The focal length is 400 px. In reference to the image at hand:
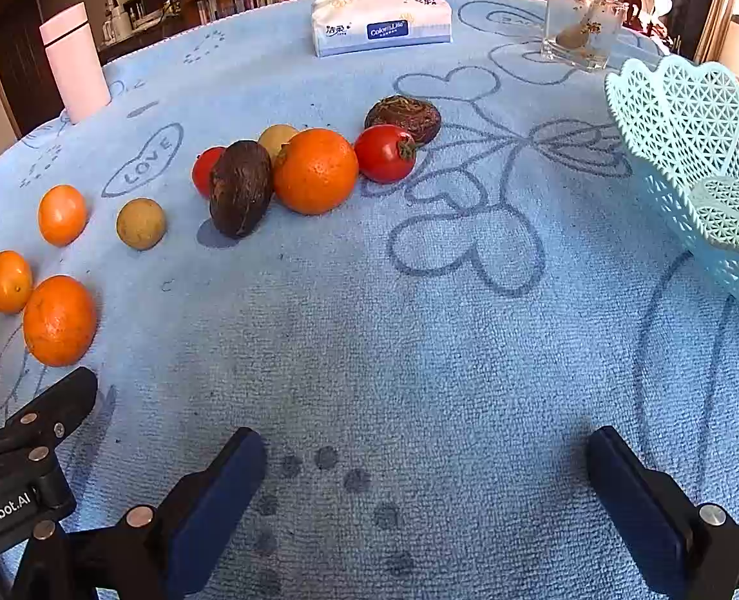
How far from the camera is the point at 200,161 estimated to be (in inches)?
7.20

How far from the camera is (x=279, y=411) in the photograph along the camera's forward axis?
0.118 metres

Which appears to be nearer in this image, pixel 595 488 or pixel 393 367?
pixel 595 488

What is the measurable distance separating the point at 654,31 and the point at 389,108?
10.882 ft

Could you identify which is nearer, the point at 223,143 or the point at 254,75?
the point at 223,143

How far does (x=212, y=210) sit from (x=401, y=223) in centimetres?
8.4

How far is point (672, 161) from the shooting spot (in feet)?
0.520

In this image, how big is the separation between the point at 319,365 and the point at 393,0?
33.5cm

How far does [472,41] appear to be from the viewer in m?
0.311

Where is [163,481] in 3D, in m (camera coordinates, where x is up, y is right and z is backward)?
(-0.057, -0.069, -0.106)

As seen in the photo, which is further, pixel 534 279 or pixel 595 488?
pixel 534 279

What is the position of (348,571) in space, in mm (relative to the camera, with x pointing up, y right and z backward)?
(-69, -8, -84)

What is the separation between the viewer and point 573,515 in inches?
3.30

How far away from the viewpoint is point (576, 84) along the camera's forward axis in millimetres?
239

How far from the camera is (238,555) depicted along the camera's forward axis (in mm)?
89

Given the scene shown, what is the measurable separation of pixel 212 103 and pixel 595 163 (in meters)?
0.279

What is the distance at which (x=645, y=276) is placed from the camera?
0.128 meters

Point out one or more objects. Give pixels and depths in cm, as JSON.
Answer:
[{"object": "blue-clothed bench", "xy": [459, 319], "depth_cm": 13.0}]
